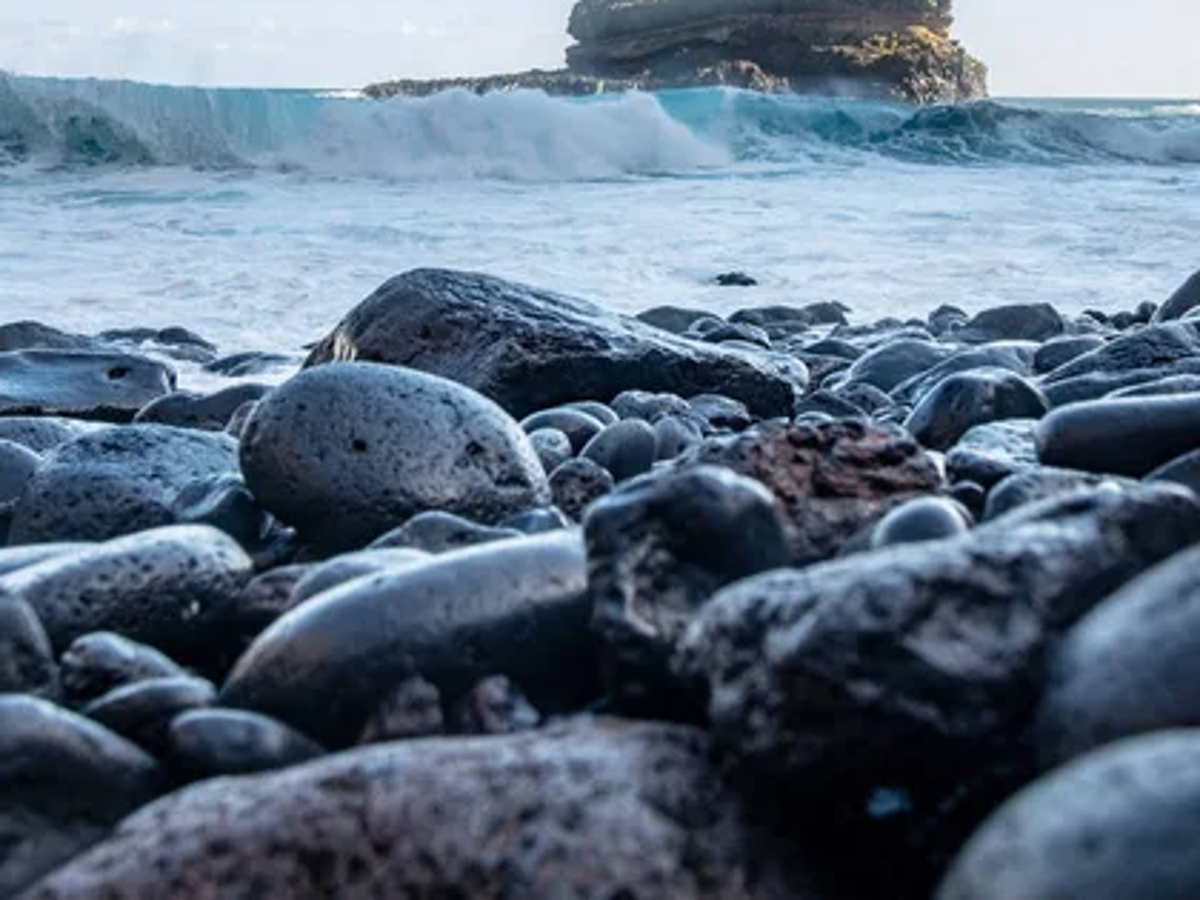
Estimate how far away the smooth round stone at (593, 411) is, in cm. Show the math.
Opposite edges: (565, 405), (619, 420)
Physical span ~ 14.0 cm
Apparent span = sqrt((619 - 565)**2 + (420 - 405)**2) = 56 px
Focal length ~ 1570 px
Depth = focal length * physical span / apparent span = 1570 * 14.0 / 56 = 392.5 cm
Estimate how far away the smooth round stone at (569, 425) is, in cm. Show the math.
Opposite edges: (523, 428), (607, 425)
Physical span ~ 19.4 cm
Apparent span = sqrt((607 - 523)**2 + (428 - 425)**2) = 84 px
Depth = focal length * physical span / apparent span = 1570 * 19.4 / 84 = 362.6 cm
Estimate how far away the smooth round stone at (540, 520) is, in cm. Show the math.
Opposite edges: (503, 527), (566, 515)
Physical span ~ 9.7 cm
Apparent span = sqrt((566 - 503)**2 + (527 - 515)**2) = 64 px
Depth = focal length * physical span / apparent span = 1570 * 9.7 / 64 = 238.0 cm
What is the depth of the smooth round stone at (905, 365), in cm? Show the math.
Opposite edges: (845, 385), (953, 349)
Physical span ~ 34.6 cm
Apparent span = sqrt((953 - 845)**2 + (385 - 349)**2) = 114 px
Depth = focal length * physical span / apparent span = 1570 * 34.6 / 114 = 476.5 cm
